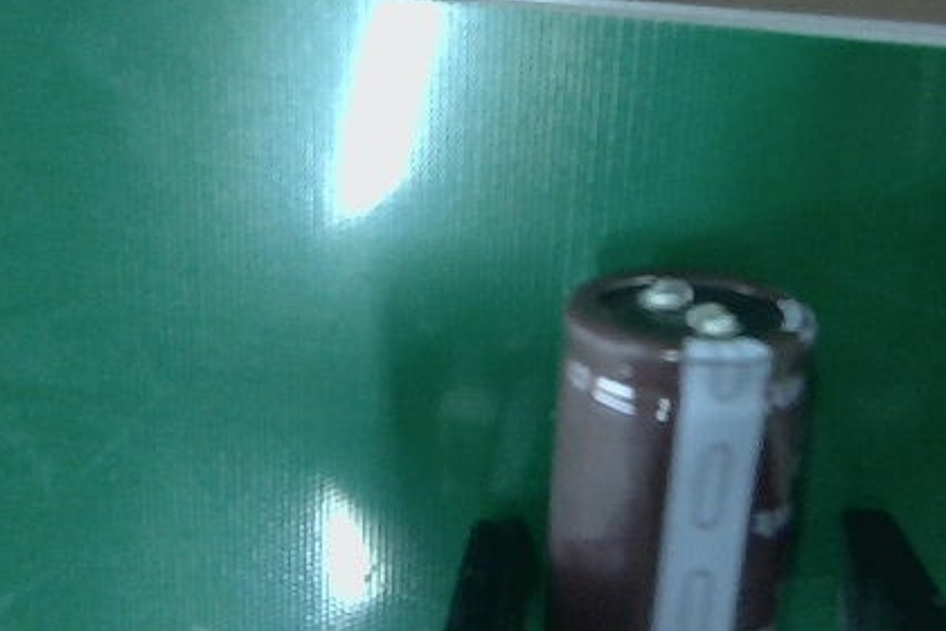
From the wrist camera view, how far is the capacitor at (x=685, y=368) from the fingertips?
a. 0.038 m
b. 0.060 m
b
